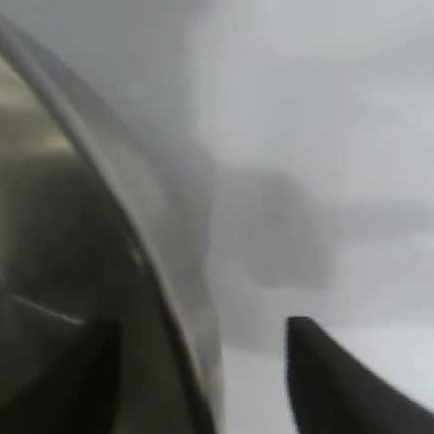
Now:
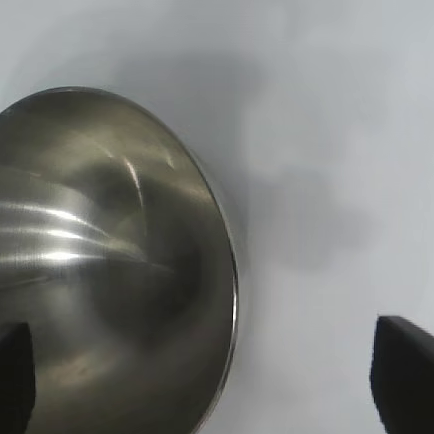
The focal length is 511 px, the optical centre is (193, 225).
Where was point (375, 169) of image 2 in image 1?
out of view
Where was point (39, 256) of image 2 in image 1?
out of view
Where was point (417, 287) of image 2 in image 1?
out of view
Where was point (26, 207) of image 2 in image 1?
out of view
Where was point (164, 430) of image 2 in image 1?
out of view
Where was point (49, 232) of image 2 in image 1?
out of view
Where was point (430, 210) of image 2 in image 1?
out of view
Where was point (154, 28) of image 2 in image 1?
out of view
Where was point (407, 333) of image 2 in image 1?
on the gripper
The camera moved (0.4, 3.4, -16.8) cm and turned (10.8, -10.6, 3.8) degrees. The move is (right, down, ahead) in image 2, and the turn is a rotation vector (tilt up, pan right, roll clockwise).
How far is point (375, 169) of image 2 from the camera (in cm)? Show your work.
Match in image 1: out of view, so can't triangulate
Estimated depth ≈ 29.9 cm
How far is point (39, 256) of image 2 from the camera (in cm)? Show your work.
Match in image 1: out of view, so can't triangulate
Estimated depth ≈ 34.4 cm
